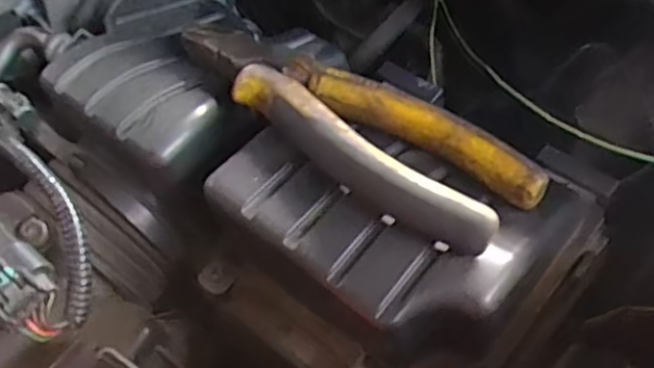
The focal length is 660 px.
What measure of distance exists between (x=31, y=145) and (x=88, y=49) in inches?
1.86

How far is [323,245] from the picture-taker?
21.9cm

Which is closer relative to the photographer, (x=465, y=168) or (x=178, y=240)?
(x=465, y=168)

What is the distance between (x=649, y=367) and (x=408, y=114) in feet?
0.440

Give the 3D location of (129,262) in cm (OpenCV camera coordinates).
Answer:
(-8.5, 3.4, 28.2)

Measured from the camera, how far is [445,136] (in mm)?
244

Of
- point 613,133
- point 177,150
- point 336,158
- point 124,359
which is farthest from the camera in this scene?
point 613,133

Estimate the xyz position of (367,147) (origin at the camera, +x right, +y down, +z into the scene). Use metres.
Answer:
(0.014, -0.012, 0.220)

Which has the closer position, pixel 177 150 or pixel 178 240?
pixel 177 150

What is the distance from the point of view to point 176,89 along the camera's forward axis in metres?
0.265

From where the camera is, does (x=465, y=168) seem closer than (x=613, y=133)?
Yes

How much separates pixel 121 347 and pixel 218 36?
0.440ft

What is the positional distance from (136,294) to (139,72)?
94mm

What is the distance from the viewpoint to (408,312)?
20.9 centimetres

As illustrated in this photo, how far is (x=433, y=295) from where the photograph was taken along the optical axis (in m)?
0.210

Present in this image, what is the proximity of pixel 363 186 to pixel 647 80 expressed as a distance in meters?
0.232

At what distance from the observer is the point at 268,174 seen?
0.233 meters

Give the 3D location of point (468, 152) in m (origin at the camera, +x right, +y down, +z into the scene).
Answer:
(0.052, -0.011, 0.240)

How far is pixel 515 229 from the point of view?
0.752ft

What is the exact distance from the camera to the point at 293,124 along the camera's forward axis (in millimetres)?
237

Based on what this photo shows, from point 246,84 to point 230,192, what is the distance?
42 mm

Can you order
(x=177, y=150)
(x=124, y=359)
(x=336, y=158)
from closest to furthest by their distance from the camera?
1. (x=336, y=158)
2. (x=177, y=150)
3. (x=124, y=359)

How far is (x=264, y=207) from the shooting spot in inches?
8.91
